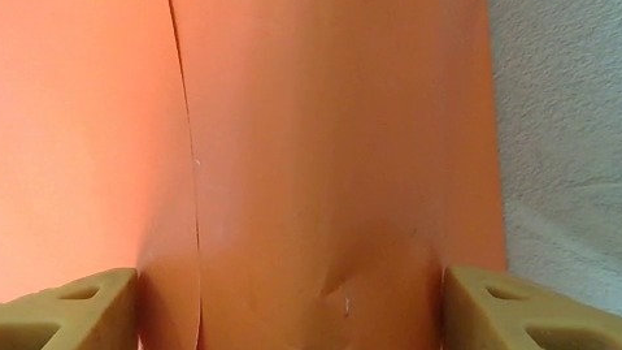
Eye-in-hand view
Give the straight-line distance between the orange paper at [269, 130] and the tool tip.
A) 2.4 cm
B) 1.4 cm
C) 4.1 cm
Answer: C
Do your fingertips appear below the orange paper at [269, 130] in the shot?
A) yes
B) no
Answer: A
